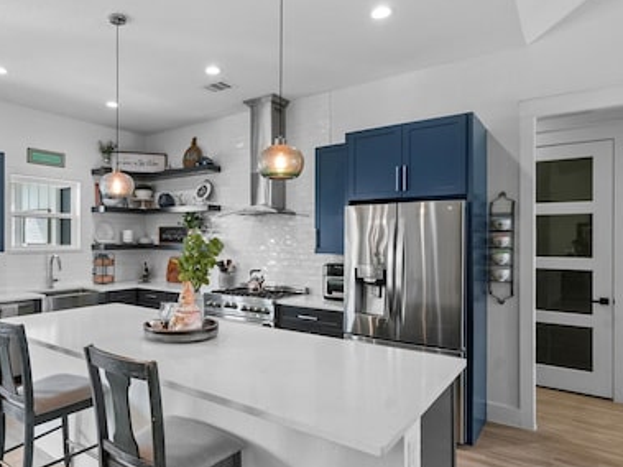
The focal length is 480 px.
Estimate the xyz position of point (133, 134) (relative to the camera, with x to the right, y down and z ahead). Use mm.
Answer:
(-2393, -1334, 6169)

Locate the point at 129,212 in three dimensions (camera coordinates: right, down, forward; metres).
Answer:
(-2.37, -0.27, 5.92)

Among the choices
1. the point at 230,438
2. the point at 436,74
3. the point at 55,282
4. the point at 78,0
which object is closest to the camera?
the point at 230,438

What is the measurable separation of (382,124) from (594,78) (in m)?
1.57

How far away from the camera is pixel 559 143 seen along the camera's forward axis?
4.75 m

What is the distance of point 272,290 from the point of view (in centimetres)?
491

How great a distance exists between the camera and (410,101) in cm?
437

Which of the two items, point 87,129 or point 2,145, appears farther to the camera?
point 87,129

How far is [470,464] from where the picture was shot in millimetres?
3225

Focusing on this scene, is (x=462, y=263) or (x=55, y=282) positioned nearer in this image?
(x=462, y=263)

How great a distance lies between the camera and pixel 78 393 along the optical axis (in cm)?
240

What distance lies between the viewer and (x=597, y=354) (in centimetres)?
464

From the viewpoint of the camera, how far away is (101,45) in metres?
3.43

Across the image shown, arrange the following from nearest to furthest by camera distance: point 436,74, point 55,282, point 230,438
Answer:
point 230,438, point 436,74, point 55,282

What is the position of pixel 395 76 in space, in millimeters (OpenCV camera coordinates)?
(713, -1397, 4442)

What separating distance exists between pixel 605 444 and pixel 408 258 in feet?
6.08

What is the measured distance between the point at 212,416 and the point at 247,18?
247 centimetres

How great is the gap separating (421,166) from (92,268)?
4.08 meters

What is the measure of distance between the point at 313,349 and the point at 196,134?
13.6ft

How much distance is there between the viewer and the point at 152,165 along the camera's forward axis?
581 centimetres

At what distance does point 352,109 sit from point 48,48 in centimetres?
269

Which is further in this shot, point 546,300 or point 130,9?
point 546,300

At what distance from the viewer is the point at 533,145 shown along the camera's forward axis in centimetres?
385
